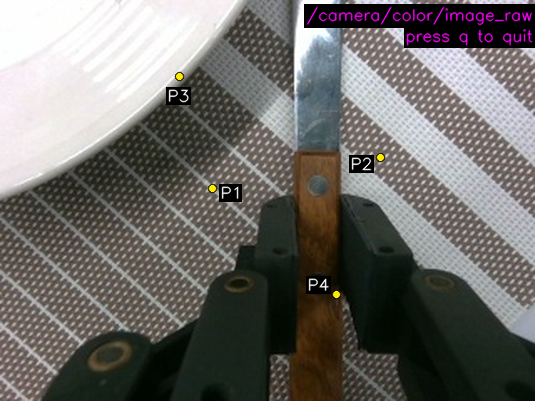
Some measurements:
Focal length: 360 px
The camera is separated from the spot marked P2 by 0.112 metres.
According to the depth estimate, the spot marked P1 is 0.117 metres from the camera.
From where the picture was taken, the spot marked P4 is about 0.092 metres away.
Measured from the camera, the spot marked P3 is 0.082 metres away.
